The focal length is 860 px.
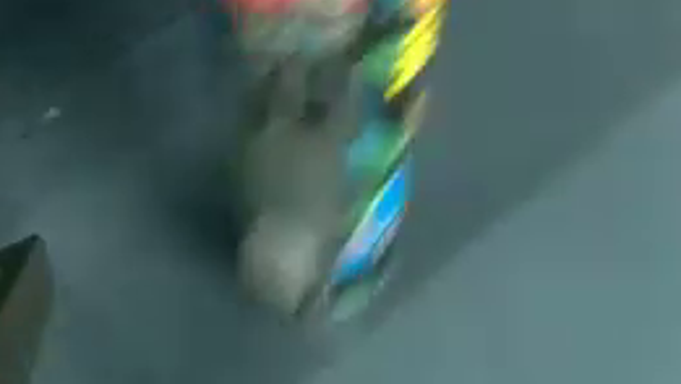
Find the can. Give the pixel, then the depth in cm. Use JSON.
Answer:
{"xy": [335, 61], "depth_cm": 25.9}

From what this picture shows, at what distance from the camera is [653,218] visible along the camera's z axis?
1.296 feet

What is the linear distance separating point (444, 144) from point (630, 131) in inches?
3.64

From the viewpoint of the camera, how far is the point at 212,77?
0.447 meters

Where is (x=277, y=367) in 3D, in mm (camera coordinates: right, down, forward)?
(-25, 71, 338)

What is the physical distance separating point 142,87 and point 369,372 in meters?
0.178

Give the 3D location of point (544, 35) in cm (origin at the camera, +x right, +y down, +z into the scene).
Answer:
(11.0, -8.3, 48.4)

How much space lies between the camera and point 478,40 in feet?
1.573

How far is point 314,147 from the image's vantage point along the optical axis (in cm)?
28.5

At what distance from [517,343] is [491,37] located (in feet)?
0.648

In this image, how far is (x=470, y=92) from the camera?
1.479 ft

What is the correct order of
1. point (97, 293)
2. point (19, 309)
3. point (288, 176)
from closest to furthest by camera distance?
1. point (19, 309)
2. point (288, 176)
3. point (97, 293)

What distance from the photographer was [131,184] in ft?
1.321

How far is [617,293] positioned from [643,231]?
0.040m

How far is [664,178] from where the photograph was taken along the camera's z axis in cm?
41.2

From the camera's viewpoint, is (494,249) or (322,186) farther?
(494,249)

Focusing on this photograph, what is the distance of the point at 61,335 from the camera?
347 millimetres

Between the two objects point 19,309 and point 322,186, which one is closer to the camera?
point 19,309
